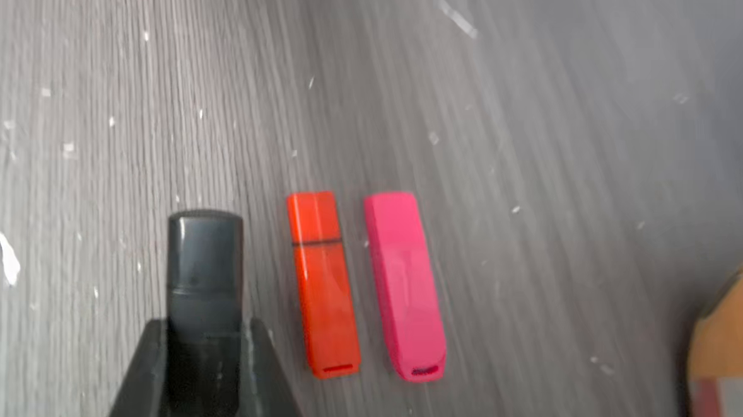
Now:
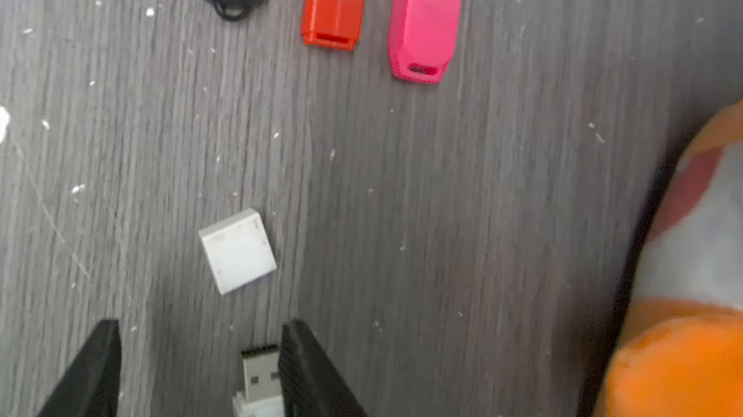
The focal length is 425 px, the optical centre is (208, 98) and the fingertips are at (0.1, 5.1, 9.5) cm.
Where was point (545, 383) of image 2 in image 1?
out of view
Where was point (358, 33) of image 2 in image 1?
[359, 356]
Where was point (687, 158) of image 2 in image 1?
[693, 382]
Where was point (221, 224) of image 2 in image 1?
out of view
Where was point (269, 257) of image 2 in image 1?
out of view
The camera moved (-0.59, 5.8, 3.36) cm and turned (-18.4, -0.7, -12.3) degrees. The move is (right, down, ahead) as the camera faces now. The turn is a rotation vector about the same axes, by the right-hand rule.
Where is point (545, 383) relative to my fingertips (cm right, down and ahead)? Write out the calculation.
Match in image 1: out of view, so can't triangulate
Estimated depth ≈ 14.8 cm
Right of the camera ≈ 11.8 cm
Down from the camera ≈ 9.3 cm
Offset = (right, down, depth) - fingertips = (11.8, 9.3, 14.8) - (0.1, 5.1, 9.5) = (11.7, 4.2, 5.3) cm
Between the fingers? no
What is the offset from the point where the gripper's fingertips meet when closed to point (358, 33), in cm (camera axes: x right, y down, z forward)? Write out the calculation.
Match in image 1: (359, 356)
Lens distortion: small, but non-square pixels can throw off triangulation
Estimated depth ≈ 12.5 cm
Right of the camera = (x - centre x) × depth / focal length = (358 - 208) × 12.5 / 425 = 4.4 cm
Down from the camera = (y - centre y) × depth / focal length = (33 - 98) × 12.5 / 425 = -1.9 cm
Offset = (right, down, depth) - fingertips = (4.4, -1.9, 12.5) - (0.1, 5.1, 9.5) = (4.3, -7.0, 3.0) cm
Between the fingers? no
